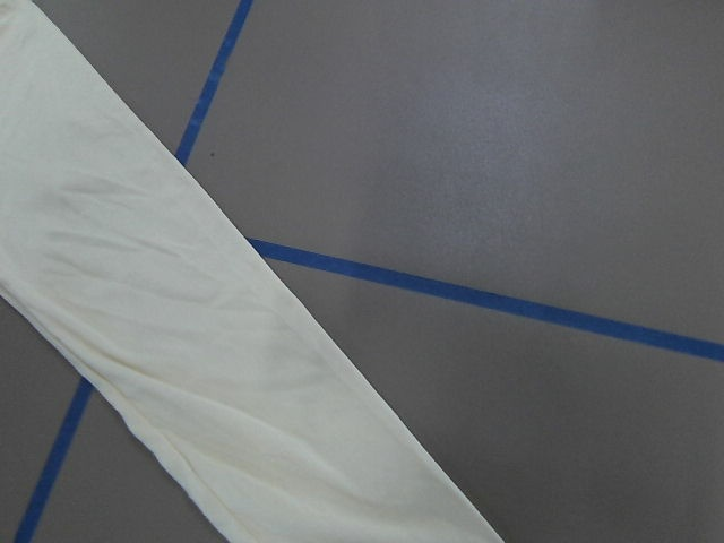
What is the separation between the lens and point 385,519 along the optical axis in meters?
0.281

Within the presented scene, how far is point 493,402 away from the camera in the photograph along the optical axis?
297 millimetres

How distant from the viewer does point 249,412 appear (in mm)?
302

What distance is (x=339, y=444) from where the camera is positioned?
0.966 feet

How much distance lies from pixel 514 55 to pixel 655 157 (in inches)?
4.59

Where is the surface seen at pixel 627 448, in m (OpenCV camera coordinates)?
(0.144, 0.098, 0.285)

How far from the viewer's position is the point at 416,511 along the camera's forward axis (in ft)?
0.921

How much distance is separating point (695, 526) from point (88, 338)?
1.175 ft

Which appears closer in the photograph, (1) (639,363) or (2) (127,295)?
(1) (639,363)

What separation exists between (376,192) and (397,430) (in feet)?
0.485

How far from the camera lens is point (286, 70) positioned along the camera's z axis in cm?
37.2

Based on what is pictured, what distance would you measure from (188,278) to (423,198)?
0.517ft

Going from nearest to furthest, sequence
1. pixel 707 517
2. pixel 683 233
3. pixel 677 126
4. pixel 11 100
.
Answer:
pixel 707 517, pixel 683 233, pixel 677 126, pixel 11 100

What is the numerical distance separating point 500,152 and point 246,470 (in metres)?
0.250

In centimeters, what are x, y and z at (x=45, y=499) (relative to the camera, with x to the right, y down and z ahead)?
(-18.0, 13.0, 29.6)

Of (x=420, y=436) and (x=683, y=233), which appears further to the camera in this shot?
(x=683, y=233)

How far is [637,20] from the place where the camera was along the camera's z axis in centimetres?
36.7

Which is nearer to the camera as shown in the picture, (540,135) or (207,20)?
(540,135)

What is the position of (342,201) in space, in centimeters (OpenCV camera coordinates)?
(-1.4, -4.4, 33.9)

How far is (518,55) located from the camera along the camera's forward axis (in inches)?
14.32

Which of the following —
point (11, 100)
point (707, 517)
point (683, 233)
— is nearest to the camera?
point (707, 517)

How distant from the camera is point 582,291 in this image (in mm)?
312

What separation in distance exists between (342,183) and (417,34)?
0.128m
